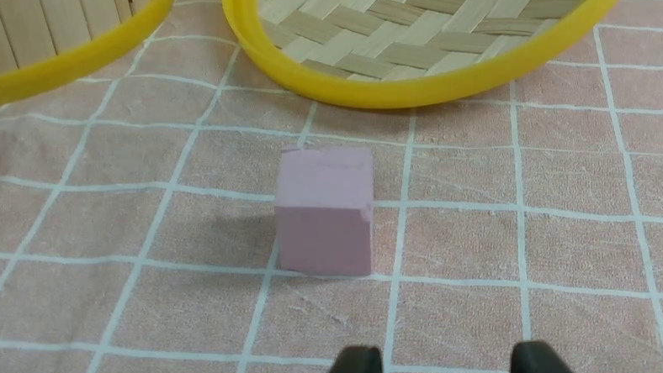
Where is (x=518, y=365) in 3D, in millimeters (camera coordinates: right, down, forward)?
(26, 25, 103)

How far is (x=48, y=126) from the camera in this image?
36.3 centimetres

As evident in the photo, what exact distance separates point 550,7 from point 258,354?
21.5 cm

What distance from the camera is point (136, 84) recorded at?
0.386 m

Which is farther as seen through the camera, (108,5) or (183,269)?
(108,5)

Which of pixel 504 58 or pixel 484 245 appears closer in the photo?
pixel 484 245

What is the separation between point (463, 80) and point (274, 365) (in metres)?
0.156

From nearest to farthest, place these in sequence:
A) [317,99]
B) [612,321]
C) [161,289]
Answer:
[612,321]
[161,289]
[317,99]

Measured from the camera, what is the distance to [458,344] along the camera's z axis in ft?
0.851

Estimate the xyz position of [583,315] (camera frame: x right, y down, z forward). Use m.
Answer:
(0.090, 0.046, 0.265)

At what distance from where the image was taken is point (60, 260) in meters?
0.301

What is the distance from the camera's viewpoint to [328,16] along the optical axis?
0.417 meters

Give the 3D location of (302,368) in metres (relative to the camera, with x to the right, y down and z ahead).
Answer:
(-0.010, 0.061, 0.257)

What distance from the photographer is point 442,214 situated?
0.307 meters

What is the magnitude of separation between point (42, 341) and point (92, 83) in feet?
0.512

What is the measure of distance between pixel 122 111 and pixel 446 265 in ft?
0.577

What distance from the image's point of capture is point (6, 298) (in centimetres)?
28.9

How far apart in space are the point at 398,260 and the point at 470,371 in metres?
0.056

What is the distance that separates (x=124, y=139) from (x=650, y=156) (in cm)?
23.5

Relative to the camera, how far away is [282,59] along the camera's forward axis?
0.383m

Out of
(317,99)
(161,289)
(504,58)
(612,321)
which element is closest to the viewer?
(612,321)

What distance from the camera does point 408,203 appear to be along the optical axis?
1.028 feet
